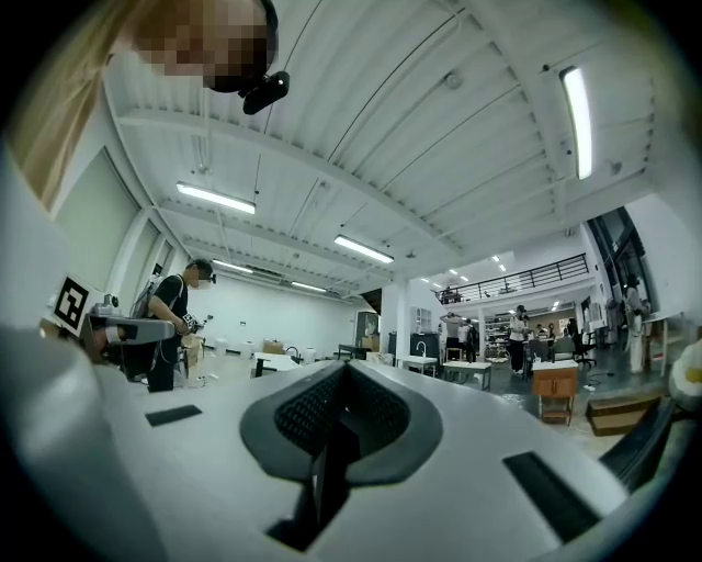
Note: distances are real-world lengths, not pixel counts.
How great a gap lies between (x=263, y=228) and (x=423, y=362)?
392.7 centimetres

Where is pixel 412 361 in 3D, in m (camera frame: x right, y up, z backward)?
(1.225, -1.613, -2.856)

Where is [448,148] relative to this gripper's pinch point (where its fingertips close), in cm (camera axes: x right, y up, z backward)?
(106.8, 143.4, -124.2)

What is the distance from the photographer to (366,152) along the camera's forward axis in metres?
1.526

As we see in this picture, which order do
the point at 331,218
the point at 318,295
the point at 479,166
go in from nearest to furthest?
the point at 479,166, the point at 331,218, the point at 318,295

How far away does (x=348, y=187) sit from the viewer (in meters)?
1.827

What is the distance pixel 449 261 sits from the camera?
3291mm

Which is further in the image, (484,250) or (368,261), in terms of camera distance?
(368,261)

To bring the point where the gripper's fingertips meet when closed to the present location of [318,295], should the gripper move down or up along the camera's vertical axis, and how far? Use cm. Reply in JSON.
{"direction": "down", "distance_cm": 55.9}

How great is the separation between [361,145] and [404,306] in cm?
334.8

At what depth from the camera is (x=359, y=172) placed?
5.882ft

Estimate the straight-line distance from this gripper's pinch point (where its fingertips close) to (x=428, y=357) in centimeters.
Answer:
363.0

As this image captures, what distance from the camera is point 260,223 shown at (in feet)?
8.990

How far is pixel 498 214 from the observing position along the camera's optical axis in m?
1.979

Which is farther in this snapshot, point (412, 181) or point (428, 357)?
point (428, 357)

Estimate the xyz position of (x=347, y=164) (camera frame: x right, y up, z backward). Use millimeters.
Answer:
(-21, 1306, -1686)

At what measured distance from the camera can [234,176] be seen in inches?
68.15

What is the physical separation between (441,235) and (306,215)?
2291 mm

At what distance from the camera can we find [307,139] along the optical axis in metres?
1.405

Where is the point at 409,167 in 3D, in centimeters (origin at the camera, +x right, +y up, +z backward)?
(70.3, 127.7, -164.8)

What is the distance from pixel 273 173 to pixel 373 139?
1.254 metres

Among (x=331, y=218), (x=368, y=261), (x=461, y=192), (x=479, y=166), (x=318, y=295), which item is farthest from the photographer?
(x=318, y=295)

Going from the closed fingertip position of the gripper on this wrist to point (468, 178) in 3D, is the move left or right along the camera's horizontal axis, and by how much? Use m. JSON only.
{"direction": "right", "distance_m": 1.501}

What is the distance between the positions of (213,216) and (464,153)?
403.8 cm

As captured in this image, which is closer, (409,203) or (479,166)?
(479,166)

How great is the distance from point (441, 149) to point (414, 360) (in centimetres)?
333.5

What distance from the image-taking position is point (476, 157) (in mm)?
1342
